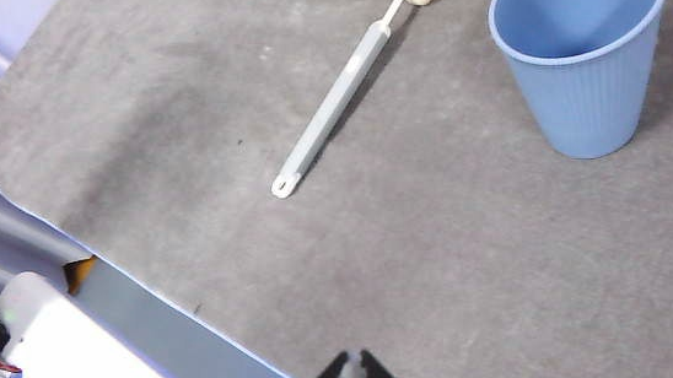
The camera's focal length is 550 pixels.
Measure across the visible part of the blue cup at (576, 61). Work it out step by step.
True size ~ 7.1 cm
Edge pixels: (509, 61), (651, 61)
Size in the image = 651 - 509 = 142 px
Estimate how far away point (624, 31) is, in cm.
31.0
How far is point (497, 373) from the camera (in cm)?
32.7
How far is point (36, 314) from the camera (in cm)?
54.3
